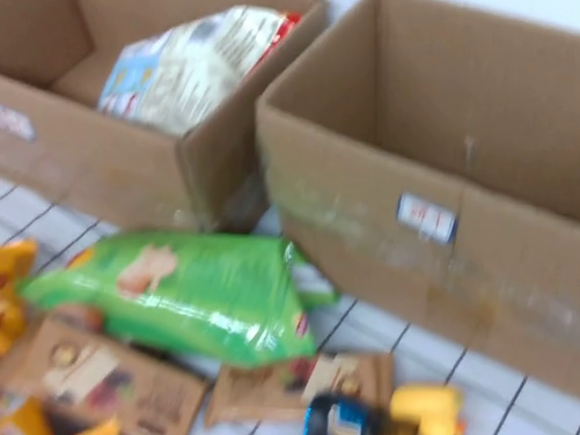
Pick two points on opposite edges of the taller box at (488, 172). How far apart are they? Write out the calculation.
True span ~ 23.6 cm
Edges: (449, 336), (525, 22)
Apparent span = sqrt((525 - 449)**2 + (336 - 22)**2) = 323 px
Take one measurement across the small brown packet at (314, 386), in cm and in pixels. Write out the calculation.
True span ~ 13.0 cm
Edges: (211, 399), (392, 377)
Apparent span = sqrt((392 - 211)**2 + (399 - 377)**2) = 182 px
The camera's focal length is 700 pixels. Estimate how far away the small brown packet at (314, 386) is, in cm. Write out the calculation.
Distance = focal length * true span / apparent span = 700 * 13.0 / 182 = 50.0 cm
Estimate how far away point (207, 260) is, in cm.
50.6
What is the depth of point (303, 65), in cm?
48.2
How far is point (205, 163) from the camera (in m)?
0.503
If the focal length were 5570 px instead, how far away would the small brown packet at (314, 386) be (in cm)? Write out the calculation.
Distance = focal length * true span / apparent span = 5570 * 13.0 / 182 = 397.9 cm
